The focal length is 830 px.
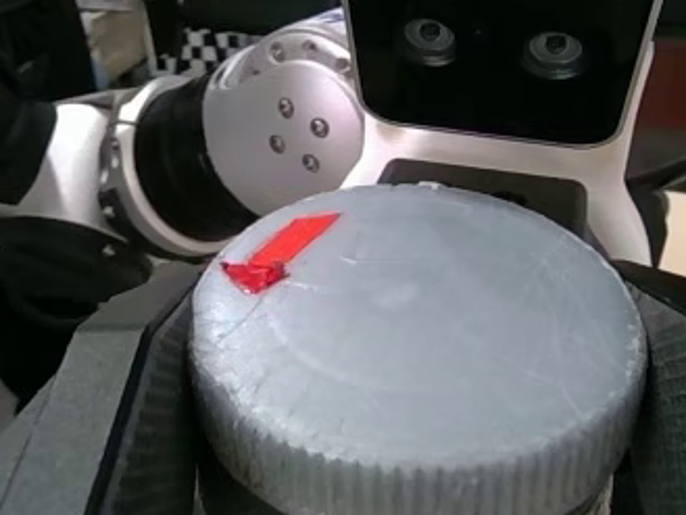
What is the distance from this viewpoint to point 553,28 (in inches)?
4.33

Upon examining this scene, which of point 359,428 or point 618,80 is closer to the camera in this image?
point 359,428

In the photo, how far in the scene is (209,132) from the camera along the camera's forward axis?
0.904 ft

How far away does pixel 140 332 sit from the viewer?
7.8cm

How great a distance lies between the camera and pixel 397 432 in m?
0.072

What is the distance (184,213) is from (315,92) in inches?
3.20

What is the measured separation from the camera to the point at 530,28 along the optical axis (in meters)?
0.111

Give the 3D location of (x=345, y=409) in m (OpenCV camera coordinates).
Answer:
(0.000, 0.013, 0.074)

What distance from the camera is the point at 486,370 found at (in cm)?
7.8

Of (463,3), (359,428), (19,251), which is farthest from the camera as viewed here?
(19,251)

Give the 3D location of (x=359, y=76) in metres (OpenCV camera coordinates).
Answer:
(0.003, -0.030, 0.134)

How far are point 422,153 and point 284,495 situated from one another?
3.37 inches

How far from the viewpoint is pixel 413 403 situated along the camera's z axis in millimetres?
74

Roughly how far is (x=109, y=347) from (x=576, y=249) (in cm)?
5.2

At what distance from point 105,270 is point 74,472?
10.91 inches

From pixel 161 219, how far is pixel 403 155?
0.578ft

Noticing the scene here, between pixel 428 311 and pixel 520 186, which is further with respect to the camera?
pixel 520 186

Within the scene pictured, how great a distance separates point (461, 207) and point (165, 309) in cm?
3.9

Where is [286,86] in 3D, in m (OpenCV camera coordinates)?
(-0.018, -0.053, 0.251)

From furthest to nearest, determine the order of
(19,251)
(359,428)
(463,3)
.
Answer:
(19,251) > (463,3) > (359,428)

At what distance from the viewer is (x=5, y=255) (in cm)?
32.7

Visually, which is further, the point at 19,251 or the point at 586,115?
the point at 19,251

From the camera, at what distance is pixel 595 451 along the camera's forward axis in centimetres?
7.5
